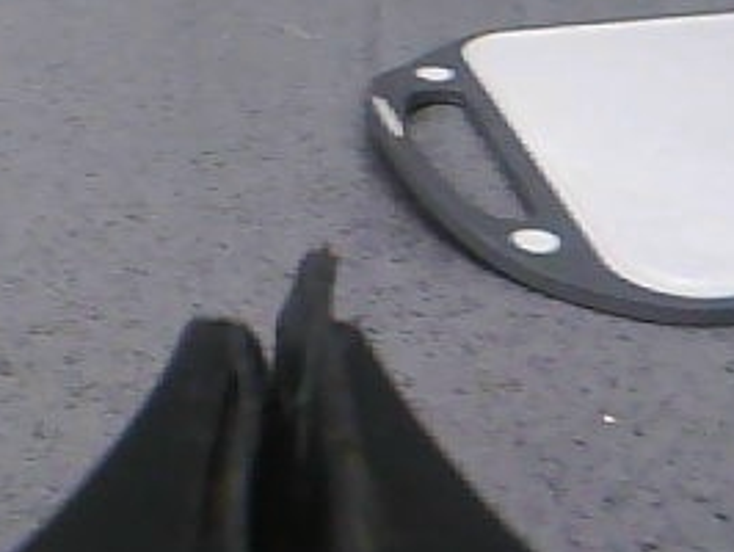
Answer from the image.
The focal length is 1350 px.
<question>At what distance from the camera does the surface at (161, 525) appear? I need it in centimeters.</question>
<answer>The surface at (161, 525) sits about 8.5 centimeters away.</answer>
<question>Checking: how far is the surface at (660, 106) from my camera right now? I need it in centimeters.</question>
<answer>56.7 centimeters, roughly.</answer>
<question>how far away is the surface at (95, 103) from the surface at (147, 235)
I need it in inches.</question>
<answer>5.2 inches or so.</answer>
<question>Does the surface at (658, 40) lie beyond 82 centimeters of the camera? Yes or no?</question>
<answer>No</answer>
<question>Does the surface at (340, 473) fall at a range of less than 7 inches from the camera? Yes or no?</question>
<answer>Yes</answer>
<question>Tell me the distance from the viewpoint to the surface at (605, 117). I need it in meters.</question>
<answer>About 0.556 meters.</answer>
